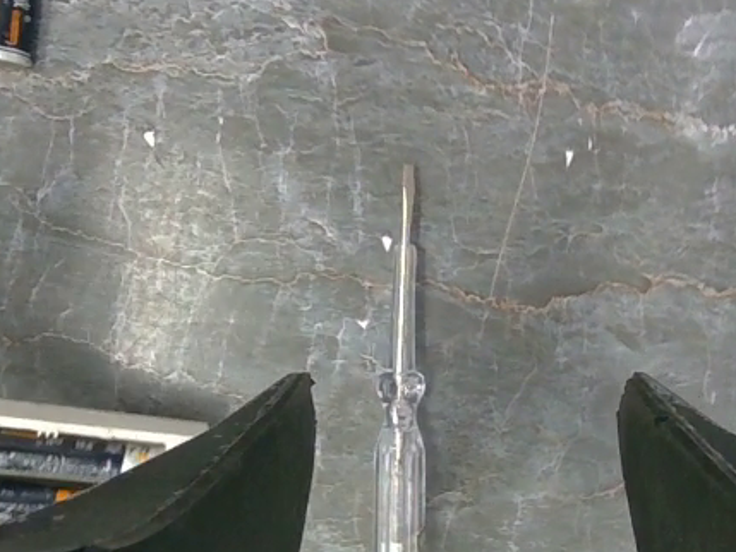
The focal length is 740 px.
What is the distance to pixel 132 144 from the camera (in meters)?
0.220

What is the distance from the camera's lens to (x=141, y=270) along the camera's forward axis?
8.71 inches

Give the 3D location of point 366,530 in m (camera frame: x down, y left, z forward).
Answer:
(0.075, 0.000, 0.217)

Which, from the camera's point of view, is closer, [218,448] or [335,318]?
[218,448]

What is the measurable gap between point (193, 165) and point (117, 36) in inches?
1.60

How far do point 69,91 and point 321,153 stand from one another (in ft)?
0.235

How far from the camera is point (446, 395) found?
214mm

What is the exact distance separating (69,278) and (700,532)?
18.7cm

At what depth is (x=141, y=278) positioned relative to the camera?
221 mm

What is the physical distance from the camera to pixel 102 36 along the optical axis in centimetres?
22.0

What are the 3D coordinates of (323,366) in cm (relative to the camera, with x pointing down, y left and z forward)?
(2.6, 1.2, 21.7)

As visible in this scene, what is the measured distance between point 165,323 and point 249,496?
123mm

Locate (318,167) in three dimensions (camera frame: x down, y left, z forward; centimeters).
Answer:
(-3.1, 1.3, 21.6)

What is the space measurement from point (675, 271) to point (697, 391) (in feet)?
0.119

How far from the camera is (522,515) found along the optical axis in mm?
213

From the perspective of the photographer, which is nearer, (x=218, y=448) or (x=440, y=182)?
(x=218, y=448)

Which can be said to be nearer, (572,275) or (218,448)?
(218,448)

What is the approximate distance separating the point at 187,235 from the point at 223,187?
17 mm

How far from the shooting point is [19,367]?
22.5cm

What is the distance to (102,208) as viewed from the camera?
222mm

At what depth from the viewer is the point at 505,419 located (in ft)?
0.696
